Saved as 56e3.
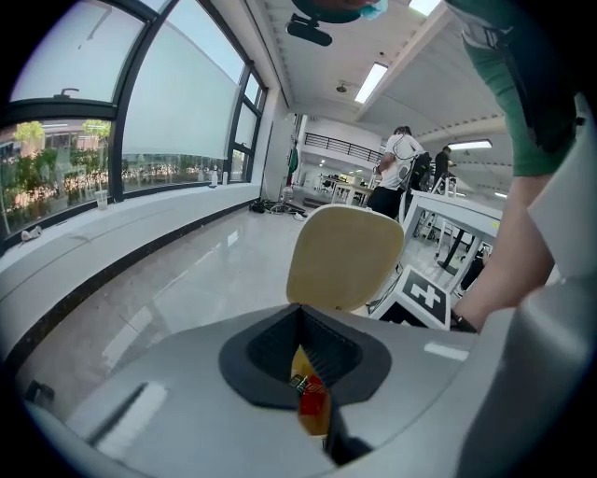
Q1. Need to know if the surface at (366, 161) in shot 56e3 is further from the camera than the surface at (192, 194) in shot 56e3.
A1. Yes

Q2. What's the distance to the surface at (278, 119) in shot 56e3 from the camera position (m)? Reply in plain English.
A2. Looks like 2.733m.

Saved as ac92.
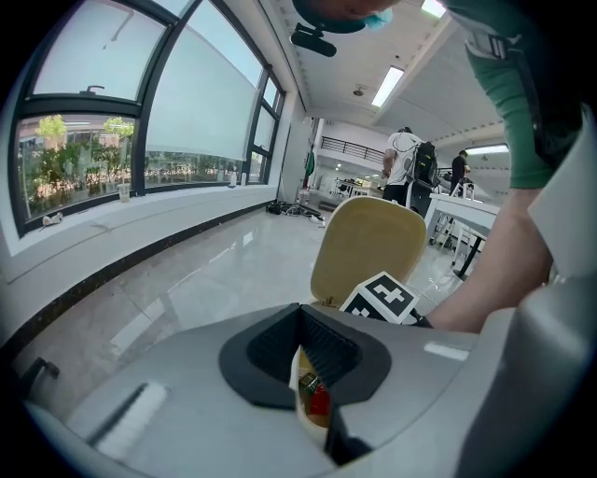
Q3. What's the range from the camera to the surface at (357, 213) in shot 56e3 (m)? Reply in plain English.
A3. Close to 0.181m.

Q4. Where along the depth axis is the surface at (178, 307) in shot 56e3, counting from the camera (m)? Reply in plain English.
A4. Around 0.555m.

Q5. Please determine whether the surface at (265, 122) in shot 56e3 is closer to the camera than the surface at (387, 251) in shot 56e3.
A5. No

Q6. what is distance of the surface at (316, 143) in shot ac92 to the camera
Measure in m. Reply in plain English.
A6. Maybe 4.456m.

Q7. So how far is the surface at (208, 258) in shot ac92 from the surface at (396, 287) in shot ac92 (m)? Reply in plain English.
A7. They're about 1.126m apart.

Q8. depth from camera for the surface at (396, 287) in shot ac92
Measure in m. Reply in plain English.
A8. Roughly 0.152m.

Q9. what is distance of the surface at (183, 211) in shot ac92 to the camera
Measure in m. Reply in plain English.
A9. Around 0.973m.

